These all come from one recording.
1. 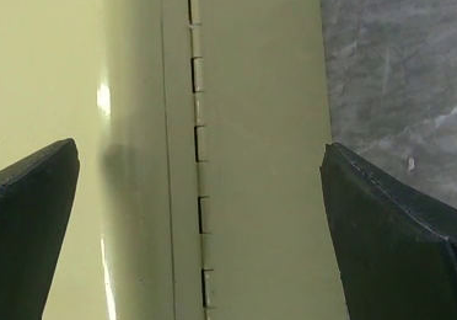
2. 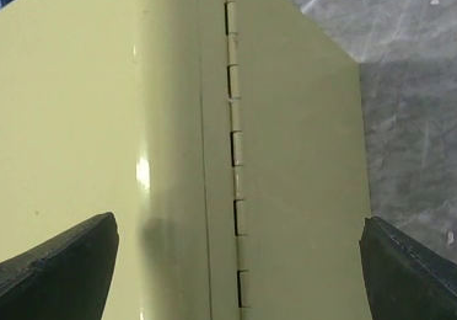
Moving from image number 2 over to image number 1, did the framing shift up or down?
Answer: down
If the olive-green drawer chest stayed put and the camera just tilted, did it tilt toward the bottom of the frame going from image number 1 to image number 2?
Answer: no
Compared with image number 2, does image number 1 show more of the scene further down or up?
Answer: down
